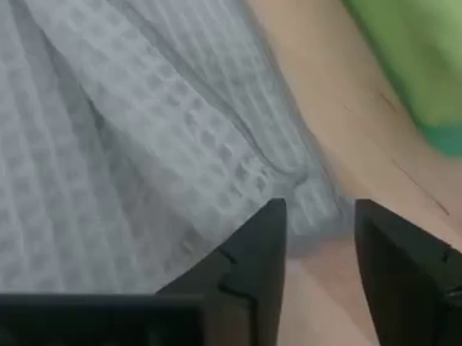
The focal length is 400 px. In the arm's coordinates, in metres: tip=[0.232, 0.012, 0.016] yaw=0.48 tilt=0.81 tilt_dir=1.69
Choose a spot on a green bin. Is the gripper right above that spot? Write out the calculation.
Green bin: pixel (441, 56)
Where the gripper would land: (287, 228)
Error right in the picture ≈ 0.061 m
Error up in the picture ≈ 0.071 m
Picture right, in the arm's axes = (cos(yaw), sin(yaw)) = (cos(0.48), sin(0.48)) = (0.887, 0.462)
Picture up, in the arm's axes = (-sin(yaw), cos(yaw)) = (-0.462, 0.887)
Move = error right × picture right + error up × picture up = 0.061 × (0.887, 0.462) + 0.071 × (-0.462, 0.887) = (0.021, 0.091) m
New position = tip + move = (0.232, 0.012) + (0.021, 0.091) = (0.253, 0.103) m
Distance to move = √(0.021² + 0.091²) = 0.093 m
Lined up (within 0.02 m)? 0.093 ≥ 0.02, so no
